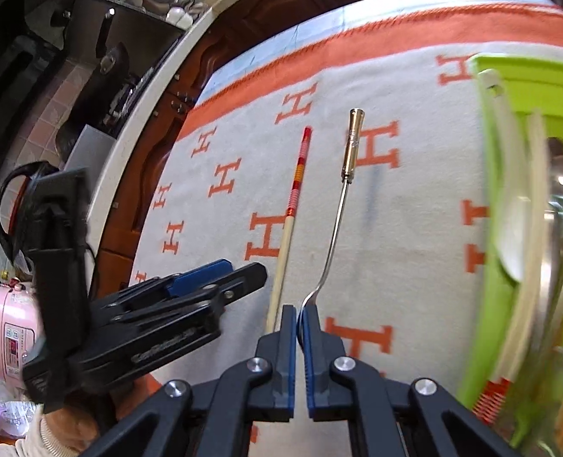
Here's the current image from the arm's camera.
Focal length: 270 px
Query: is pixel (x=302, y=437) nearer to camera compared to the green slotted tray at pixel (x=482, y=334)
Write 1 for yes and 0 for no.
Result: 0
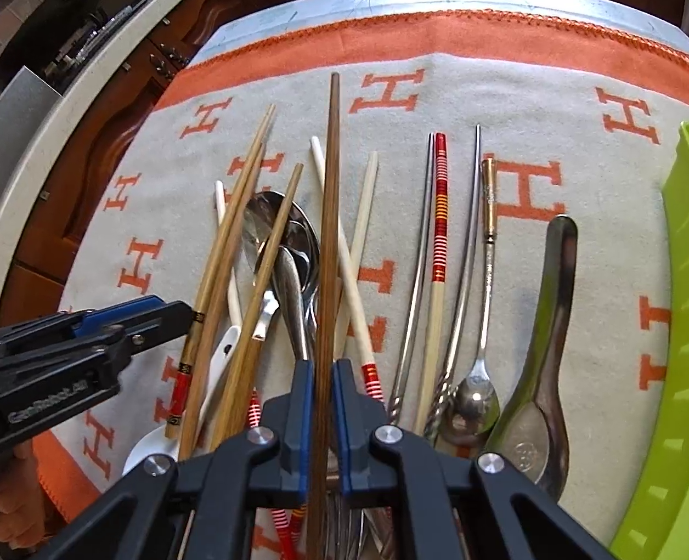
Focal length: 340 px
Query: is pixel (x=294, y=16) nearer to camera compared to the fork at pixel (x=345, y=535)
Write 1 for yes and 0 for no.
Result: 0
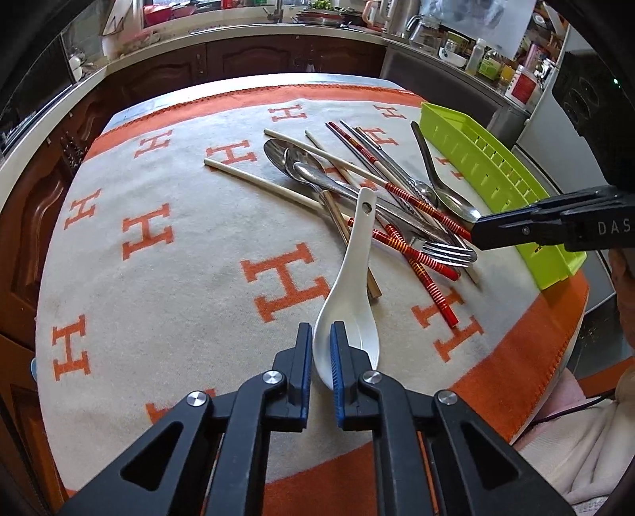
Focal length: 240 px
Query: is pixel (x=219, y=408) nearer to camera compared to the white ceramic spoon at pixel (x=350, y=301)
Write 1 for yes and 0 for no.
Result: 1
